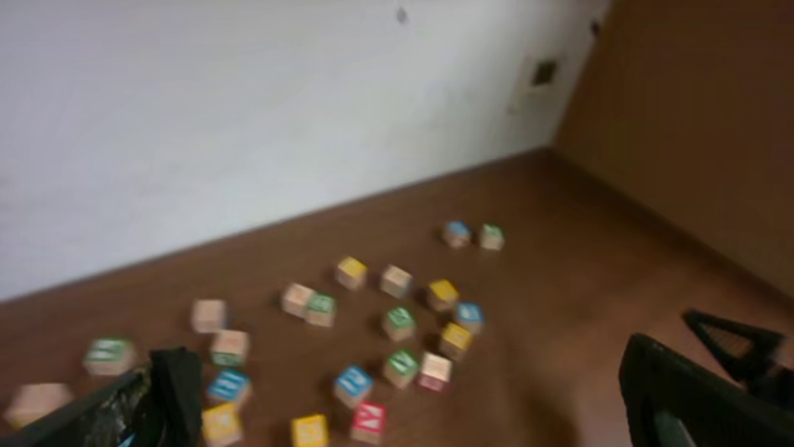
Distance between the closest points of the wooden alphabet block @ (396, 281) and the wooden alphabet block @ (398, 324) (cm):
1.4
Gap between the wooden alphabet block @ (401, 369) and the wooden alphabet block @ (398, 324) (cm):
3.7
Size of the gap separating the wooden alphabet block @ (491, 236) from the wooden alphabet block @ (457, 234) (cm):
2.2
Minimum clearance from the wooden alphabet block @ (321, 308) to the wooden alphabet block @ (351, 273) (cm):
3.9
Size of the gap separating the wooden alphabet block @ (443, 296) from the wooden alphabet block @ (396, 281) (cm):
2.8
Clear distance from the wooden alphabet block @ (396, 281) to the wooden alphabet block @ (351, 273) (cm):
2.8
